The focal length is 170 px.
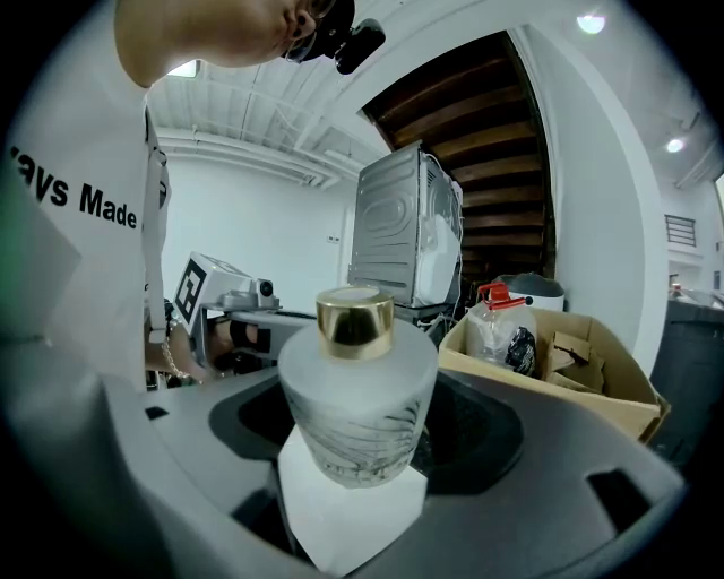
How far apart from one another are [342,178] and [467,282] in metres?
2.189

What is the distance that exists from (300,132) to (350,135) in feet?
2.243

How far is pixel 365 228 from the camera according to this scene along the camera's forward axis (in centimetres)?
99.2

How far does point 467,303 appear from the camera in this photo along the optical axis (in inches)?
82.82

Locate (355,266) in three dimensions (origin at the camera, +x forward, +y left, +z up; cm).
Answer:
(106.4, 4.7, 12.4)

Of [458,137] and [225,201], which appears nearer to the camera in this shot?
[458,137]

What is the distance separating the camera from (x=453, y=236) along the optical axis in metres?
0.861

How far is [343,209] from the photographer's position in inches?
106.02

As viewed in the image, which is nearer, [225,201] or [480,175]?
[480,175]

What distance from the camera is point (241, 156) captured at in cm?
150.9

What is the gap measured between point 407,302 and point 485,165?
1.470 meters

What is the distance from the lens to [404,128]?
1232 mm

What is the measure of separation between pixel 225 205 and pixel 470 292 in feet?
10.810

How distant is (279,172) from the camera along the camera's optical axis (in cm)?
186.8

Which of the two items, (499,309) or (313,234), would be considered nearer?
(499,309)

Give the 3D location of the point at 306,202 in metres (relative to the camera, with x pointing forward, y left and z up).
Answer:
(2.277, 0.831, 1.207)

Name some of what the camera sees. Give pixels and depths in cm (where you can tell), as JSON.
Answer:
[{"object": "bottle", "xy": [356, 402]}, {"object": "grey metal appliance", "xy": [407, 233], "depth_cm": 77.6}]

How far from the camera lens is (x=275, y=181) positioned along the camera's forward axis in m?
1.956
